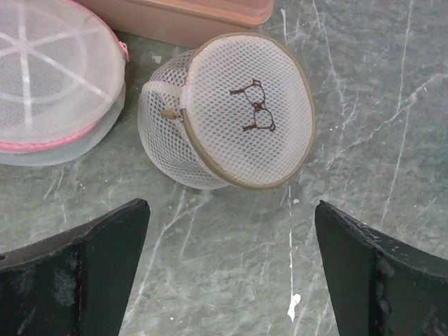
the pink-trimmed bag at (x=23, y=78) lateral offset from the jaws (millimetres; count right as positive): -167
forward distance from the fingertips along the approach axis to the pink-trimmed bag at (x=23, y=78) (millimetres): 122
